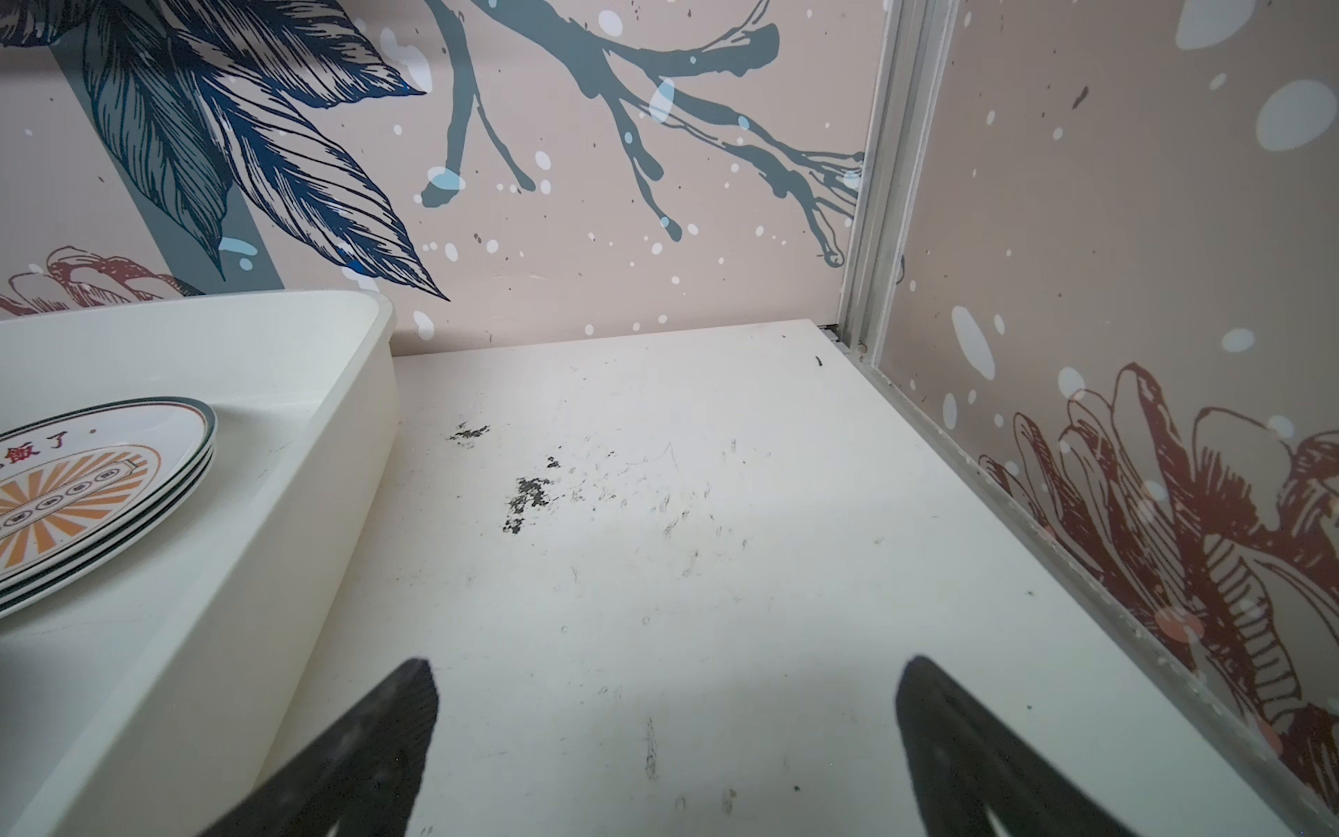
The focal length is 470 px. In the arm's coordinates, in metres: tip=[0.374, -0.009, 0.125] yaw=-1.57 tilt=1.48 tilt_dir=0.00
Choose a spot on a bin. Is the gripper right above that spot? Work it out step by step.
Bin: pixel (290, 508)
Going straight down, the gripper lands: below the image
Gap right in the image: about -0.145 m
Gap up in the image: about 0.085 m
Image right, in the arm's axes = (cos(yaw), sin(yaw)) = (cos(-1.57), sin(-1.57)) = (0.001, -1.000)
Image up, in the arm's axes = (-sin(yaw), cos(yaw)) = (1.000, 0.001)
Move = gap right * image right + gap up * image up = -0.145 * (0.001, -1.000) + 0.085 * (1.000, 0.001) = (0.085, 0.145) m
New position = tip + move = (0.374, -0.009) + (0.085, 0.145) = (0.459, 0.136) m
Distance to move = sqrt(0.085^2 + 0.145^2) = 0.168 m
Lined up (within 0.02 m)? 0.168 >= 0.02, so no
